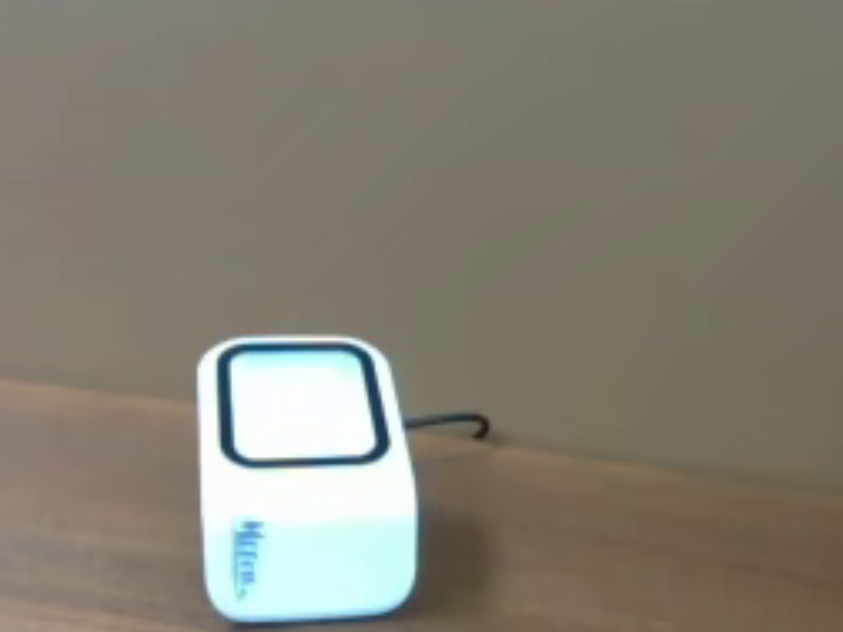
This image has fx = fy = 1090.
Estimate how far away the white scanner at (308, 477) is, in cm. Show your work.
Physical size ≈ 8.7 cm
Opposite edges: (200, 483), (411, 473)
Size in the image = √((411 − 200)² + (483 − 473)²) = 211 px
Depth = focal length × physical size / size in the image = 1090 × 8.7 / 211 = 44.9 cm
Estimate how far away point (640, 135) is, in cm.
55.9
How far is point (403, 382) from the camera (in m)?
0.645
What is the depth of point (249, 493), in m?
0.441
